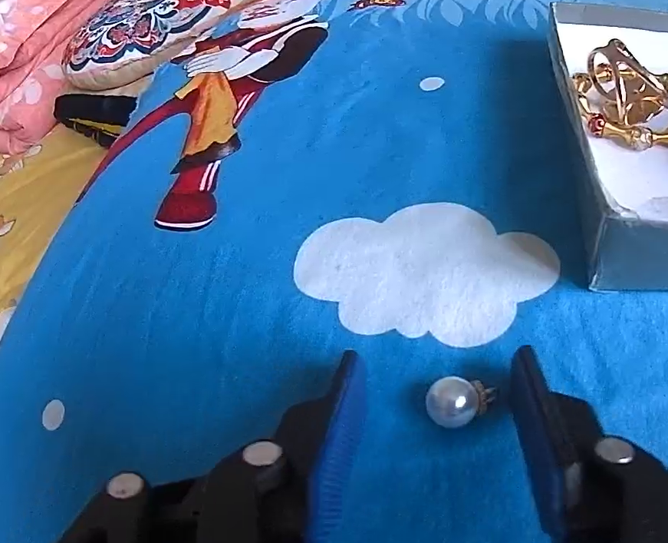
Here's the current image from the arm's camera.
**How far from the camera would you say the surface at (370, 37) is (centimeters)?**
The surface at (370, 37) sits about 27.8 cm away.

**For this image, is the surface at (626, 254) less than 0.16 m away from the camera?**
Yes

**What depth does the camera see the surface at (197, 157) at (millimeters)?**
235 mm.

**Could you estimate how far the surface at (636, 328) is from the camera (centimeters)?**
12.2 cm from the camera.

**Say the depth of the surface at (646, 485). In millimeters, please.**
60 mm.

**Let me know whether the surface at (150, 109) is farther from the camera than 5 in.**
Yes

